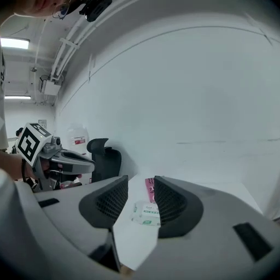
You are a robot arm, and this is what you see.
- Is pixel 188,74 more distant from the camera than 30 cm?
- yes
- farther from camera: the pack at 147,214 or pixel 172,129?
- pixel 172,129
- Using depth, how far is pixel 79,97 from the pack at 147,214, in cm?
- 193.1 cm
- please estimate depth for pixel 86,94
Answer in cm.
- 111.1 cm
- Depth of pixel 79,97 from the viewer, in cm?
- 127.8 cm
